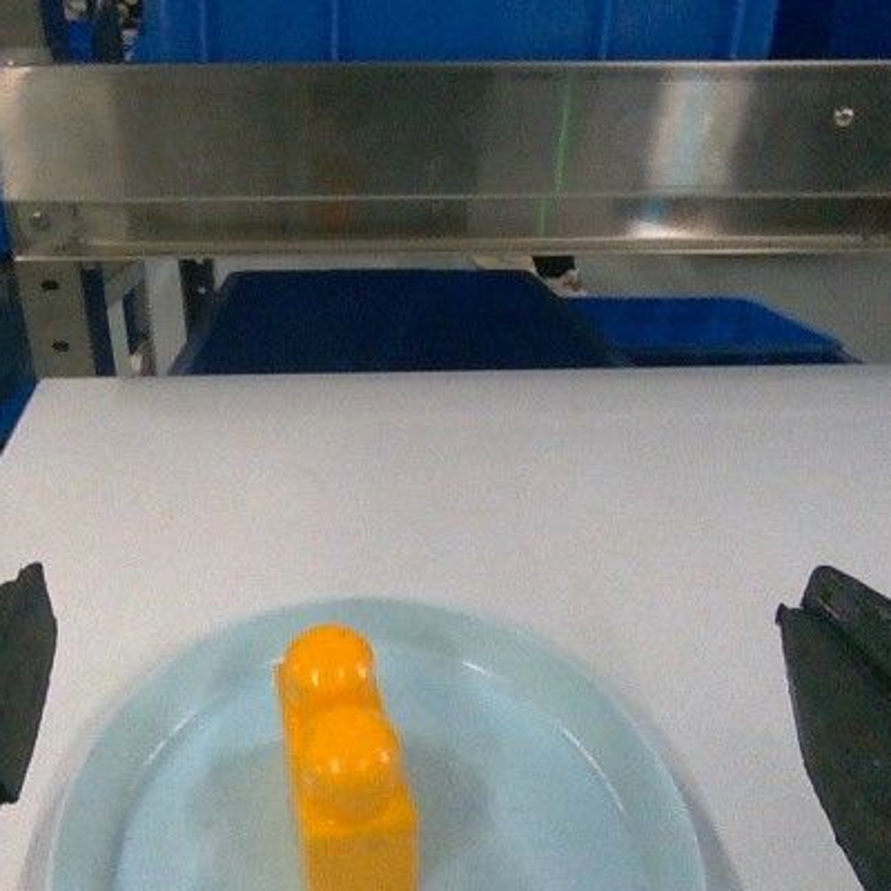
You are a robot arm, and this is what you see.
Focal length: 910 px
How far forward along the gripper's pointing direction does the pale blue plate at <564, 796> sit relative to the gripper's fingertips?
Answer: 10.6 cm
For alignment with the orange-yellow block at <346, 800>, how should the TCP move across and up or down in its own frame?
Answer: Left 0.7 cm; down 13.2 cm
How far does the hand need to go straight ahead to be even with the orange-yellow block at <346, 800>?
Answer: 7.4 cm
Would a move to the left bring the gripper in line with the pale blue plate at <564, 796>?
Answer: No
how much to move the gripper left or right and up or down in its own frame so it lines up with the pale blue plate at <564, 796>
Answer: Right 6.2 cm; down 17.5 cm
